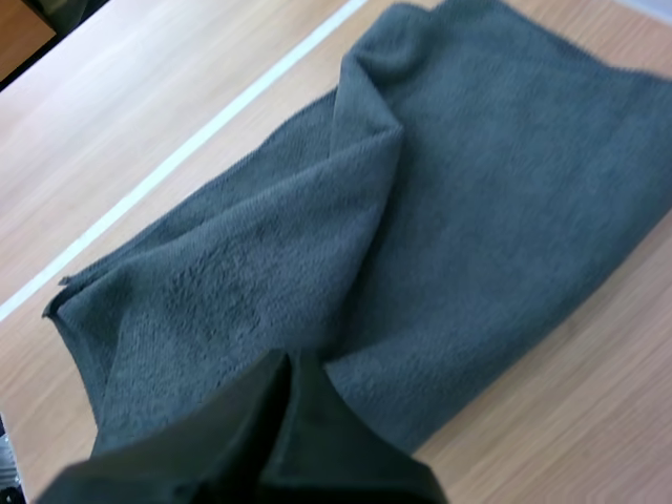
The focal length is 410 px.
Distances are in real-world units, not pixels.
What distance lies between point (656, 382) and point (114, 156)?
35.9 cm

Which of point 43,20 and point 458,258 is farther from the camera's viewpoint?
point 43,20

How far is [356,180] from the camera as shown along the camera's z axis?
200mm

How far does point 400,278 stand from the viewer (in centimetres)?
20.2

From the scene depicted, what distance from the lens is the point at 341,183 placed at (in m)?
0.20

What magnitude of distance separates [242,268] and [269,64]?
17.7 centimetres

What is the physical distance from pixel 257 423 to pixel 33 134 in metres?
0.40

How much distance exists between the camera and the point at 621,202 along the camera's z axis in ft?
0.62

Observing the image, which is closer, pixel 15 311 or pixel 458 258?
pixel 458 258

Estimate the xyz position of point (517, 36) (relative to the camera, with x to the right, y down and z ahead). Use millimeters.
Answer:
(106, -130, 241)

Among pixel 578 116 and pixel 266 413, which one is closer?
pixel 266 413

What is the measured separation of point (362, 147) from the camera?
20.4 centimetres

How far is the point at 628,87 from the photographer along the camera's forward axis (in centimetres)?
21.2

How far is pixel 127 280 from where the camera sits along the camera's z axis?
0.22 meters

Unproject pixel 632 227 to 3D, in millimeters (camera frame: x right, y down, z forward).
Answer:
(134, -13, 185)

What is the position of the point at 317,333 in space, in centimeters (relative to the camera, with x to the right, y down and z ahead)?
(-1.0, 3.7, 19.3)

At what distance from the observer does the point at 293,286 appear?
195 millimetres

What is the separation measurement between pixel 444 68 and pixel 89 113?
0.937ft

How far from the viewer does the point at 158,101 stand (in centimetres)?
31.8

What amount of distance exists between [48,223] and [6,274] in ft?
0.15

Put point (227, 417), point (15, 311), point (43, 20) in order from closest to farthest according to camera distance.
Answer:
1. point (227, 417)
2. point (15, 311)
3. point (43, 20)

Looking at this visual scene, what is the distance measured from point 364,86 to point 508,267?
12.8 centimetres

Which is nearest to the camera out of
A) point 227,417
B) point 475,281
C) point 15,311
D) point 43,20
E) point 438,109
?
point 227,417
